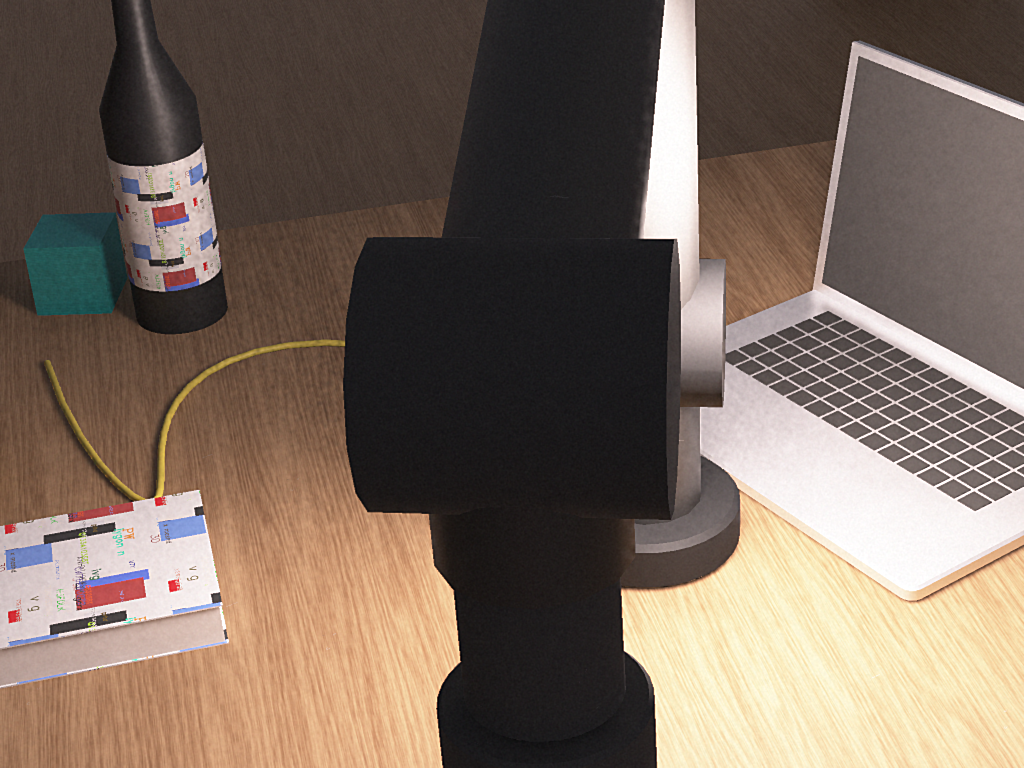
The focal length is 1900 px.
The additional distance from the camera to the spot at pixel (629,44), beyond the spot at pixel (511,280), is 0.11 meters.
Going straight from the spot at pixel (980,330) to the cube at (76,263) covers 0.73 meters.
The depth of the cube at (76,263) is 1.57 meters.
